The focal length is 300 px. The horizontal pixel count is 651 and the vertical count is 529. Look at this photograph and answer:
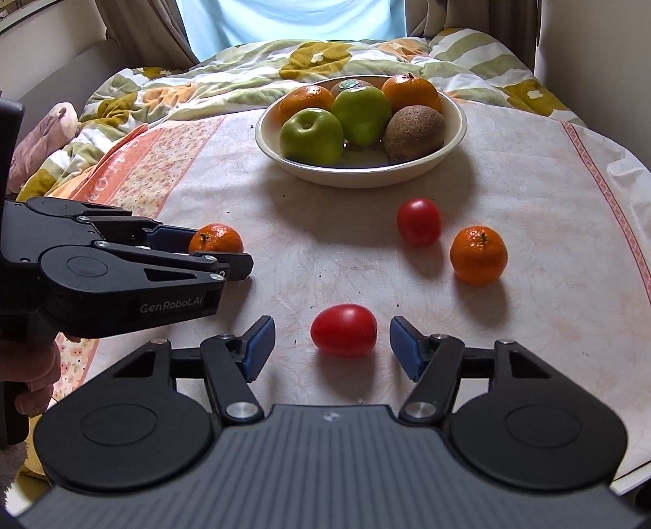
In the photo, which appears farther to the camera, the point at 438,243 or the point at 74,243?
the point at 438,243

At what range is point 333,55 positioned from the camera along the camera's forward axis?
2.708 ft

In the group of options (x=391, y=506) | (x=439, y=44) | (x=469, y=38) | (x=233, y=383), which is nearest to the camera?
(x=391, y=506)

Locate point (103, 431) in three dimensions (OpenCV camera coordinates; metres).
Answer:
(-0.045, 0.036, 0.039)

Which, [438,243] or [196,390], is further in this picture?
[438,243]

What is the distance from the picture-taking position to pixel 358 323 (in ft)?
0.499

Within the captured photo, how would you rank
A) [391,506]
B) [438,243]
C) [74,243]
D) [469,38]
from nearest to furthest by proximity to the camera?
1. [391,506]
2. [74,243]
3. [438,243]
4. [469,38]

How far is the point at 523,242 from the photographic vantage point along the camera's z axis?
19.3 cm

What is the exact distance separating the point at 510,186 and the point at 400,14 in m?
1.401

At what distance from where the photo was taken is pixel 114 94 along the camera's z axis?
0.965m

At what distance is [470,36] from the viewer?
0.800 m

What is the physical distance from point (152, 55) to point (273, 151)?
1620mm

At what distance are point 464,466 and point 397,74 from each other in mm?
872

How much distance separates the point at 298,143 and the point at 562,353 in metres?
0.241

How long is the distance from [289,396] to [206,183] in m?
0.221

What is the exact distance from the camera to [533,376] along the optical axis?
0.068m

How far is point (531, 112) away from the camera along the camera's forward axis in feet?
1.998

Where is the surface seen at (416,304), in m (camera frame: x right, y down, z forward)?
(0.053, 0.033, 0.179)

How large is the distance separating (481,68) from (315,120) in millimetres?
918

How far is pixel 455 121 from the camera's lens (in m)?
0.249

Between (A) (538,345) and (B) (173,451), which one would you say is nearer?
(B) (173,451)

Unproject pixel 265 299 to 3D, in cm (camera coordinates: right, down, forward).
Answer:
(-4.2, 3.1, 19.5)

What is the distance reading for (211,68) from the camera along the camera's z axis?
109.0 centimetres
